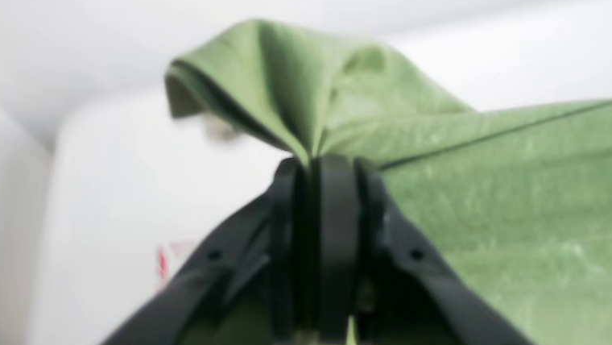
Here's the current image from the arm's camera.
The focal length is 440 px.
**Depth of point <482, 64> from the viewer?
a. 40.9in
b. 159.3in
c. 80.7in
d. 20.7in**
d

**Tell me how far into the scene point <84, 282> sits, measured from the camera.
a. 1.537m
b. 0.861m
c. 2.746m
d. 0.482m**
d

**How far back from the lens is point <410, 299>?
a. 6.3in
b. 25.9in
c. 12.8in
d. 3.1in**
d

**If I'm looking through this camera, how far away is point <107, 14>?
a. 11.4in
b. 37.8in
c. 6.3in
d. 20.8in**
d

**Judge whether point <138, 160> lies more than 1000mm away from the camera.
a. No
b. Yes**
a

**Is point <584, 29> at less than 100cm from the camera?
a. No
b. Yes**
b

